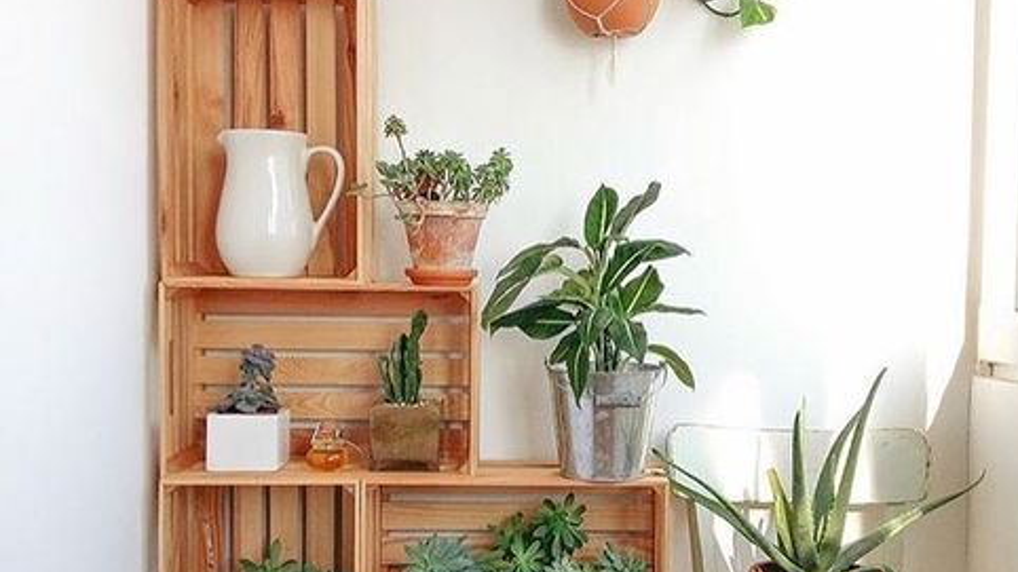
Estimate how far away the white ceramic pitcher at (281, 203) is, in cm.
179.8
